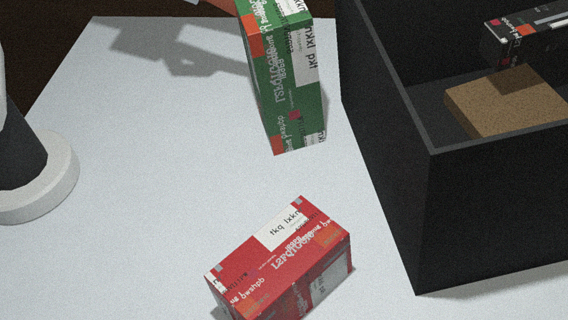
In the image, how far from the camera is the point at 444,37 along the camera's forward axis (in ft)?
2.307

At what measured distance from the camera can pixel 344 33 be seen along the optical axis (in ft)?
2.041

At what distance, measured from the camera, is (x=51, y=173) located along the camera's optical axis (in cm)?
69.2

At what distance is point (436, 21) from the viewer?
2.238 ft

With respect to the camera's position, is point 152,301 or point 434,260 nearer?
point 434,260

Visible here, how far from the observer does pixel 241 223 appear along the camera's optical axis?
2.125ft

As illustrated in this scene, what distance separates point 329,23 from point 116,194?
42.3 cm

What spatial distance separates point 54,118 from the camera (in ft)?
2.667

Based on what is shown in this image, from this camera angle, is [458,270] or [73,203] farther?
[73,203]

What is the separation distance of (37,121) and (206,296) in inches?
16.16

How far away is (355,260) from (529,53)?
307 mm

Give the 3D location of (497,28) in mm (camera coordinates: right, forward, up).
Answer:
(237, 614, 145)

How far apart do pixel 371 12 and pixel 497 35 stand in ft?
0.473

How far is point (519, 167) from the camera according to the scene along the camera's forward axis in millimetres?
428

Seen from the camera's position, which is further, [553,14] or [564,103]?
[564,103]

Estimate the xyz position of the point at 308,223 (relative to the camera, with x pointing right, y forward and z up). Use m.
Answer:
(0.024, 0.546, -0.063)

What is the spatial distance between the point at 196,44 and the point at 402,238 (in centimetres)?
49.4

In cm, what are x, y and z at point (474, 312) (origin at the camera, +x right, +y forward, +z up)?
(18.7, 54.3, -14.9)

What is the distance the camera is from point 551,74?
2.412 ft

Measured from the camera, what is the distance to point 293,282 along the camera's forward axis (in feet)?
1.662

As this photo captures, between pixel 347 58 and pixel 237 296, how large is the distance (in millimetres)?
299

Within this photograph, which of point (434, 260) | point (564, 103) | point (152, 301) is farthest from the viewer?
point (564, 103)

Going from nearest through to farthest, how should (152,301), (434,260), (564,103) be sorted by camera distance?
(434,260), (152,301), (564,103)
